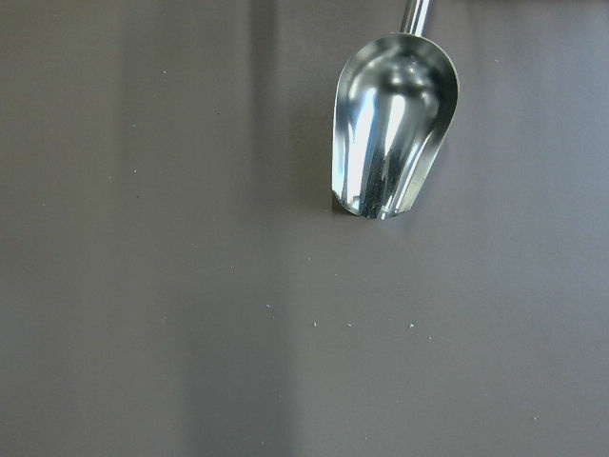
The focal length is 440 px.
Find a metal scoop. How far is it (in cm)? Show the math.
Pixel: (398, 85)
Opposite edges: (336, 100), (452, 116)
Size in pixels = √((452 - 336)² + (116 - 100)²) = 117 px
Real size ≈ 9.5 cm
Distance from the camera = focal length × real size / size in pixels = 440 × 9.5 / 117 = 35.7 cm
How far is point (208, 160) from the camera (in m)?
0.393
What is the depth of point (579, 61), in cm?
38.6
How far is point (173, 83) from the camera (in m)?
0.402
